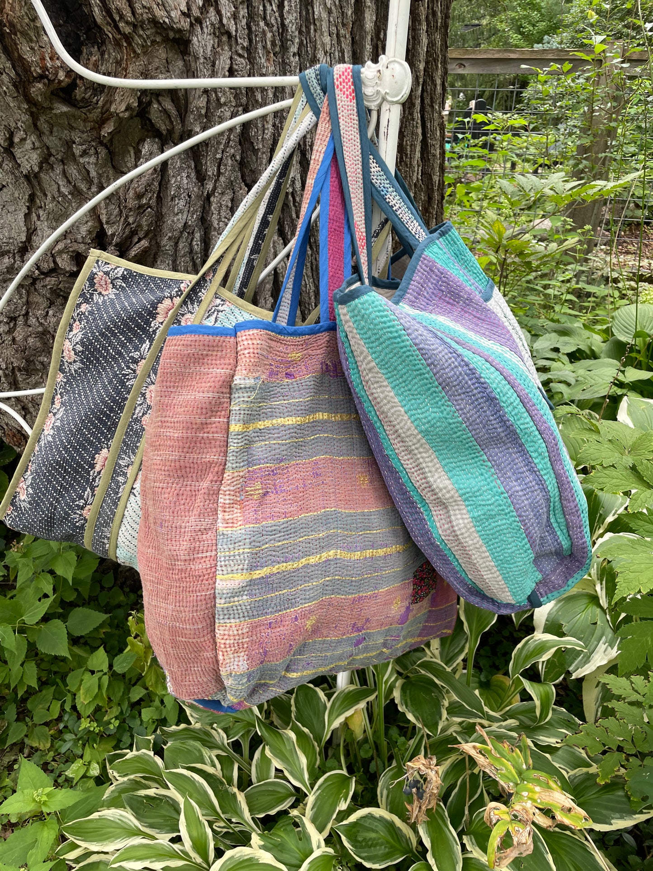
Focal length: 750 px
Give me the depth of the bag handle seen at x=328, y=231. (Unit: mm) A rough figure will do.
It's about 849 mm away.
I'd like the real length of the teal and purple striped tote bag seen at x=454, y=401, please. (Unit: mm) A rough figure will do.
That's around 638 mm.
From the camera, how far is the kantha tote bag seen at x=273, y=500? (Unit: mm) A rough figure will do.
Roughly 815 mm from the viewpoint.
